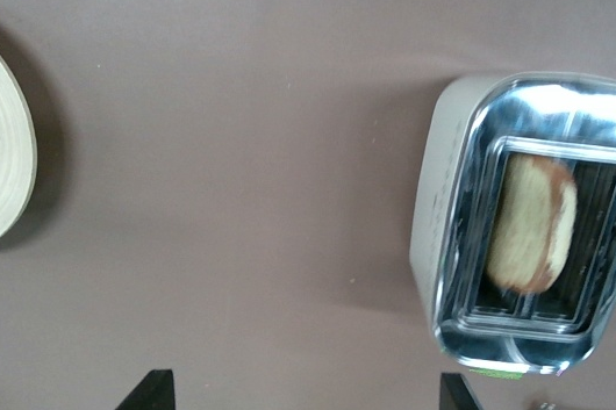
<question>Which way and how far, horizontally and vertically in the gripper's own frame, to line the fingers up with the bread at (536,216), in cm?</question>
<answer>15.6 centimeters right, then 4.2 centimeters up</answer>
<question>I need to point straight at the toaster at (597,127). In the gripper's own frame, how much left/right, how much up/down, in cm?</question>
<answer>20.1 centimeters right, then 10.8 centimeters up</answer>
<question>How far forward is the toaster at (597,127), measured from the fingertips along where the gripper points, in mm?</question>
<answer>176 millimeters</answer>
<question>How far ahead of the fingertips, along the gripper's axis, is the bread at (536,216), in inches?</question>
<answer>6.7 inches</answer>
